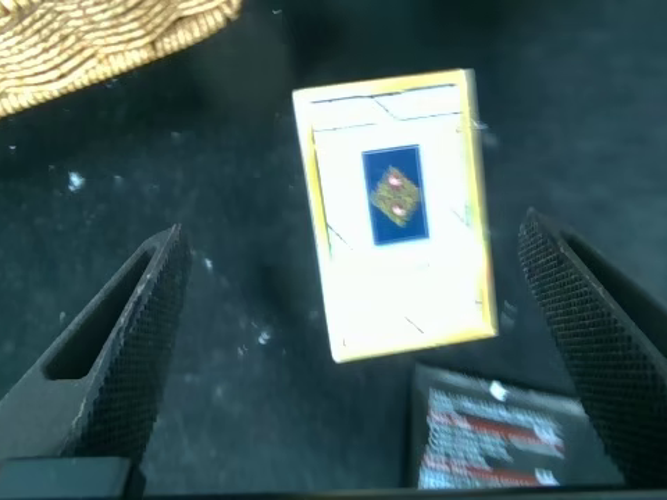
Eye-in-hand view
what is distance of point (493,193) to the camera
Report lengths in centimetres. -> Roughly 17.9 centimetres.
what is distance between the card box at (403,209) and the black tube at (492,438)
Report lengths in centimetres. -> Roughly 9.9 centimetres.
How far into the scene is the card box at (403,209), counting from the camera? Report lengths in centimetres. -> Roughly 15.7 centimetres.
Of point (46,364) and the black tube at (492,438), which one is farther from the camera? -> The black tube at (492,438).
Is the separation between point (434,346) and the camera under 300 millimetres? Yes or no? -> Yes.
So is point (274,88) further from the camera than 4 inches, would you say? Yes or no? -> Yes.
